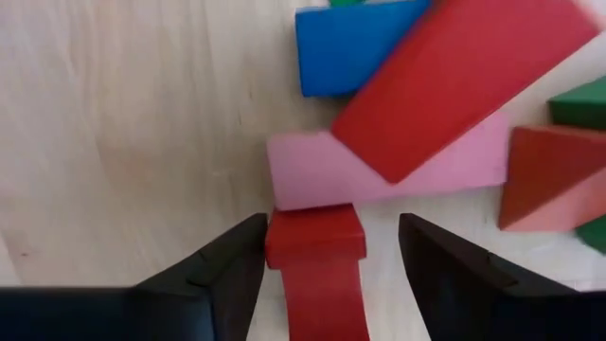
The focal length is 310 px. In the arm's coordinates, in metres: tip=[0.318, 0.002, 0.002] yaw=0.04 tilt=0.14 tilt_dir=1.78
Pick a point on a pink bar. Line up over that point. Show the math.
Pink bar: at (320, 175)
Going straight down, the gripper lands at: (333, 223)
Gap right in the picture ≈ -0.005 m
Gap up in the picture ≈ 0.019 m
Picture right, in the arm's axes = (cos(yaw), sin(yaw)) = (cos(0.04), sin(0.04)) = (0.999, 0.040)
Picture up, in the arm's axes = (-sin(yaw), cos(yaw)) = (-0.040, 0.999)
Move = gap right * picture right + gap up * picture up = -0.005 * (0.999, 0.040) + 0.019 * (-0.040, 0.999) = (-0.006, 0.019) m
New position = tip + move = (0.318, 0.002) + (-0.006, 0.019) = (0.312, 0.021) m
Length of the move = sqrt((-0.006)^2 + 0.019^2) = 0.01992 m
Lined up before moving (within 0.02 m)? 0.01992 < 0.02, so yes
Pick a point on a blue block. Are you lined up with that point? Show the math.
Blue block: at (350, 34)
Going straight down, the gripper lands at: (333, 223)
Gap right in the picture ≈ 0.002 m
Gap up in the picture ≈ 0.061 m
Picture right, in the arm's axes = (cos(yaw), sin(yaw)) = (cos(0.04), sin(0.04)) = (0.999, 0.040)
Picture up, in the arm's axes = (-sin(yaw), cos(yaw)) = (-0.040, 0.999)
Move = gap right * picture right + gap up * picture up = 0.002 * (0.999, 0.040) + 0.061 * (-0.040, 0.999) = (0.000, 0.061) m
New position = tip + move = (0.318, 0.002) + (0.000, 0.061) = (0.318, 0.063) m
Length of the move = sqrt(0.000^2 + 0.061^2) = 0.061 m
Lined up (within 0.02 m)? 0.061 >= 0.02, so no
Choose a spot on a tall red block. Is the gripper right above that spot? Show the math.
Tall red block: at (485, 45)
Going straight down, the gripper lands at: (333, 223)
Gap right in the picture ≈ 0.032 m
Gap up in the picture ≈ 0.056 m
Picture right, in the arm's axes = (cos(yaw), sin(yaw)) = (cos(0.04), sin(0.04)) = (0.999, 0.040)
Picture up, in the arm's axes = (-sin(yaw), cos(yaw)) = (-0.040, 0.999)
Move = gap right * picture right + gap up * picture up = 0.032 * (0.999, 0.040) + 0.056 * (-0.040, 0.999) = (0.030, 0.057) m
New position = tip + move = (0.318, 0.002) + (0.030, 0.057) = (0.348, 0.059) m
Length of the move = sqrt(0.030^2 + 0.057^2) = 0.064 m
Lined up (within 0.02 m)? 0.064 >= 0.02, so no
